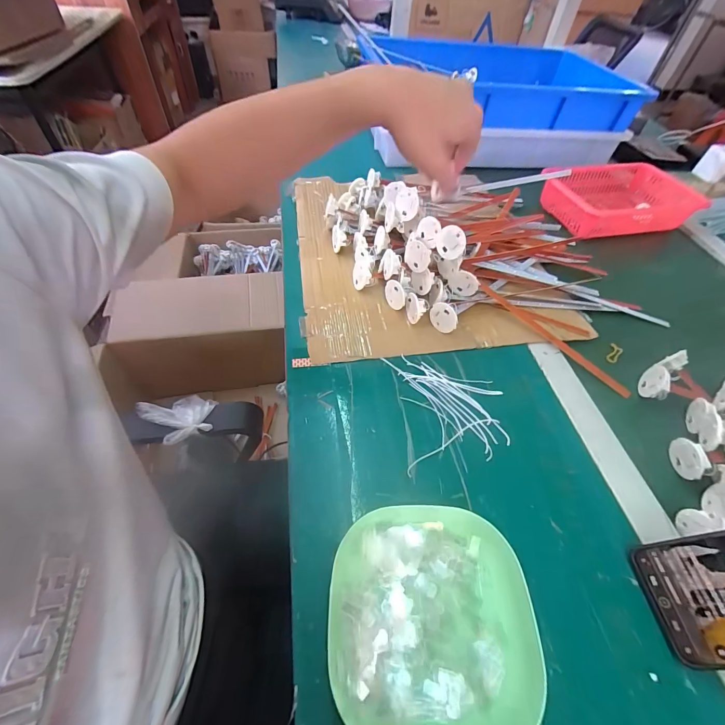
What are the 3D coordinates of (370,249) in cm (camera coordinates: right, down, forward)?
(1.1, -16.3, 49.8)

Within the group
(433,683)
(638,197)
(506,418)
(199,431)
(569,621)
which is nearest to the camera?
(433,683)

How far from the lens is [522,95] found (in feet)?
2.14

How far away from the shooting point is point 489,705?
0.23 metres

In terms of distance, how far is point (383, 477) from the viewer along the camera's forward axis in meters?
0.33

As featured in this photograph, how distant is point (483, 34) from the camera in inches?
39.51

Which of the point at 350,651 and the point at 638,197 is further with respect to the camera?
the point at 638,197

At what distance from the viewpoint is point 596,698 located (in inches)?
9.42

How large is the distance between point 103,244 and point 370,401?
269mm

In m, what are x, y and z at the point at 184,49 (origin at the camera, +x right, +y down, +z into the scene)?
(-0.962, -1.688, 1.869)

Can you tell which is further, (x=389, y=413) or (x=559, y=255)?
(x=559, y=255)

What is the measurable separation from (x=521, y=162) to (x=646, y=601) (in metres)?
0.80

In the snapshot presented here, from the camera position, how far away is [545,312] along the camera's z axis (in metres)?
0.47

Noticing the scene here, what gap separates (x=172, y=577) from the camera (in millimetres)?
359

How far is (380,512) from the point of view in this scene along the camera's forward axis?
11.22 inches

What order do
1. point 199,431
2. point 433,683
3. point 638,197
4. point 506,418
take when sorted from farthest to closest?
1. point 638,197
2. point 199,431
3. point 506,418
4. point 433,683

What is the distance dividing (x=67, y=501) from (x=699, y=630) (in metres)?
0.44

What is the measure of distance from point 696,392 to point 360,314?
15.47 inches

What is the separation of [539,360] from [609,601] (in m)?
0.24

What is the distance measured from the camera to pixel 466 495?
1.053ft

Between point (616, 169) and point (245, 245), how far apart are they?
3.551 ft

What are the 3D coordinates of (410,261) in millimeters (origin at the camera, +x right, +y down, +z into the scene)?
(62, -129, 442)

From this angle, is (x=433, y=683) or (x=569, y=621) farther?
(x=569, y=621)
